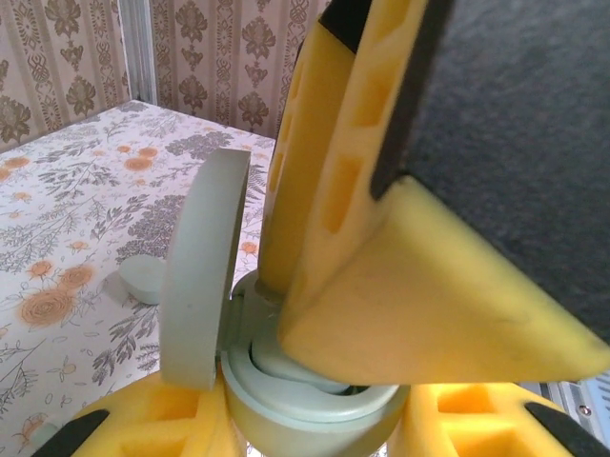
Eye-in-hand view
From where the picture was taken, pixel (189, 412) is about 3 in away.
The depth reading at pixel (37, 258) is 16 in.
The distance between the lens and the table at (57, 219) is 18 in.
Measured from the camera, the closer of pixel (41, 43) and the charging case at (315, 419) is the charging case at (315, 419).
